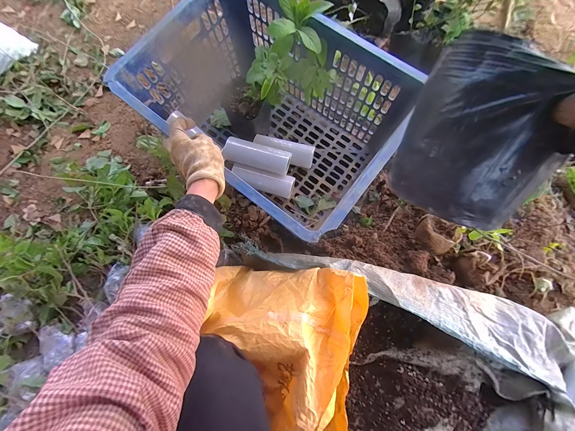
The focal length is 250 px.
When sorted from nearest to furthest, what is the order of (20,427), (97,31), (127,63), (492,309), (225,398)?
(20,427), (225,398), (127,63), (492,309), (97,31)

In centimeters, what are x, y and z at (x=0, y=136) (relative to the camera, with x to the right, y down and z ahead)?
(-92.9, -25.7, 80.9)

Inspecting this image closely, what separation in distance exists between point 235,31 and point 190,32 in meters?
0.139

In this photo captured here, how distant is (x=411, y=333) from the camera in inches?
21.14

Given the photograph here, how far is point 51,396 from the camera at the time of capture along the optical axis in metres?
0.187

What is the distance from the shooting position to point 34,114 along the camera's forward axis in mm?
816

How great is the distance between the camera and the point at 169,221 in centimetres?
30.9

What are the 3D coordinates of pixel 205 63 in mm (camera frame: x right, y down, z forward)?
(-193, -356, 583)

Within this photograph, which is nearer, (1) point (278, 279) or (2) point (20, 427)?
(2) point (20, 427)

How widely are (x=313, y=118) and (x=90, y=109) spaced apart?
76.9 cm

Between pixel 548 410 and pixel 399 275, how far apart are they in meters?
0.382

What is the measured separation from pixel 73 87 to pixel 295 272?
101.0cm

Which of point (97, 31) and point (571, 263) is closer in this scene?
point (571, 263)

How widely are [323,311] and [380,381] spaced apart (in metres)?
0.233

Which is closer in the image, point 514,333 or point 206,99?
point 514,333

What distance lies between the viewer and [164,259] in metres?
0.295

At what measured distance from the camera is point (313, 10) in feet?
1.432

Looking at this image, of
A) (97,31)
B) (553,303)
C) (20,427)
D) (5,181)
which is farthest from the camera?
(97,31)

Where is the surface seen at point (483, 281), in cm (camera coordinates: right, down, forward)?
(43.6, 14.7, 55.6)

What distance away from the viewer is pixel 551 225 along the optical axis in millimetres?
607

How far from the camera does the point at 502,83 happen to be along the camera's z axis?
16.4 centimetres

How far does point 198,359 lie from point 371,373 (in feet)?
1.292

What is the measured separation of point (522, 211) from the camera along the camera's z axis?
2.040 ft
